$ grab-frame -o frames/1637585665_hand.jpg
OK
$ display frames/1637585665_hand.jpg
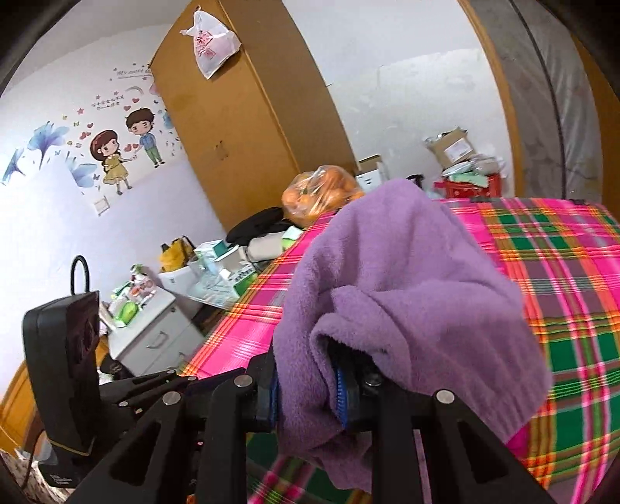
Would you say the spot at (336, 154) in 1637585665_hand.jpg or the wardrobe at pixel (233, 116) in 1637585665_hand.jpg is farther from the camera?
spot at (336, 154) in 1637585665_hand.jpg

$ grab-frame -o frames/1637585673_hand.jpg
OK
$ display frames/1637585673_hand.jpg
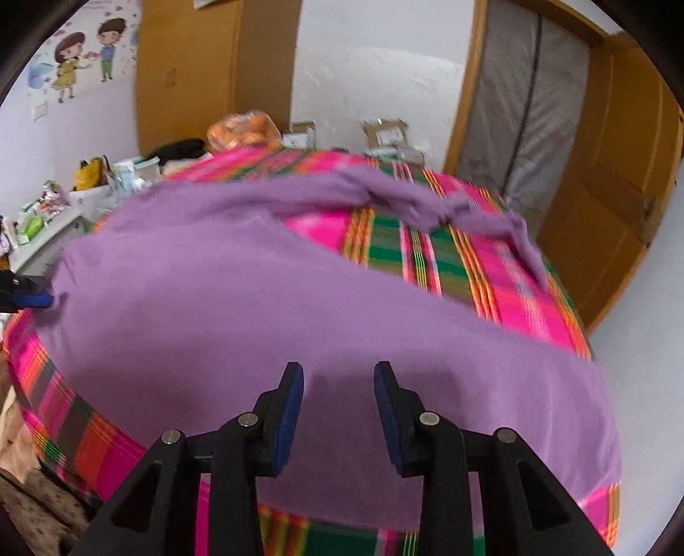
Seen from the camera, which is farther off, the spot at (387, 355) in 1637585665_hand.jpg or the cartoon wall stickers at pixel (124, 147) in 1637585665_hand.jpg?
cartoon wall stickers at pixel (124, 147) in 1637585665_hand.jpg

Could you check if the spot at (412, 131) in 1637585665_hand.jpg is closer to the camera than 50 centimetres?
no

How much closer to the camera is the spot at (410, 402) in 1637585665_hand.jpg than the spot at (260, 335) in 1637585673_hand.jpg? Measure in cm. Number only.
10.4

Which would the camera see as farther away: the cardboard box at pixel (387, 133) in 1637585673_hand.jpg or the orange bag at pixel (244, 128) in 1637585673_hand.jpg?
cardboard box

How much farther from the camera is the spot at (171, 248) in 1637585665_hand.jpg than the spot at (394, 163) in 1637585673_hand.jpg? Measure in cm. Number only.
50.8

